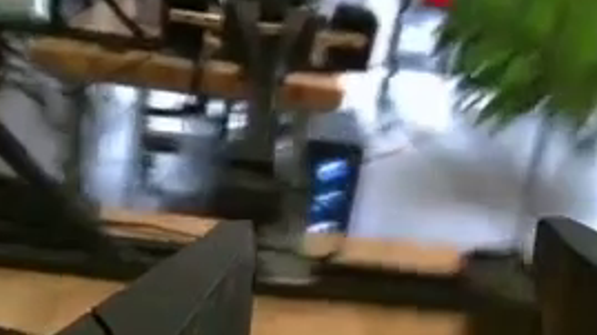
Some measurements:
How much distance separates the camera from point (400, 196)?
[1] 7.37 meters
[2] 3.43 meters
2
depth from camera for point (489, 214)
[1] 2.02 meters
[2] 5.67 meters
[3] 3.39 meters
3
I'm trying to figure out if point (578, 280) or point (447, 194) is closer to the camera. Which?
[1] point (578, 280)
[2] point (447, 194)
1
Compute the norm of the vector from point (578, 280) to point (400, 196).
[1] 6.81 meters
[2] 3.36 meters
2
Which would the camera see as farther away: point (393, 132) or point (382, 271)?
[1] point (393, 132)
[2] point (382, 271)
1
